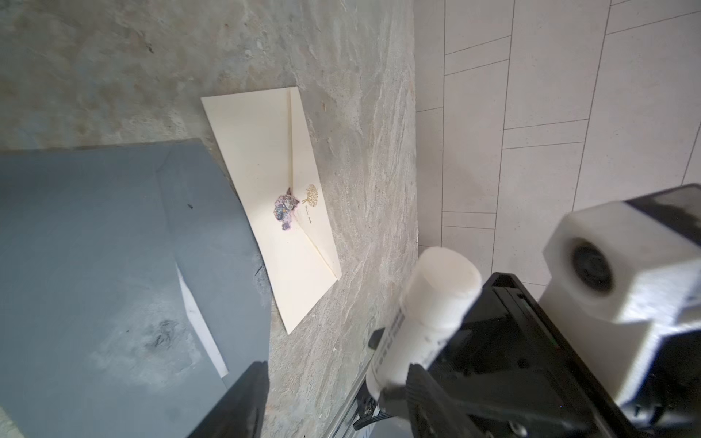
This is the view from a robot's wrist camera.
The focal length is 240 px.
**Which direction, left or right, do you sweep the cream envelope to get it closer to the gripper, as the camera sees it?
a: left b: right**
b

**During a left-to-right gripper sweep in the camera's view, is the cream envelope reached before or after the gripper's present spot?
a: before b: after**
a

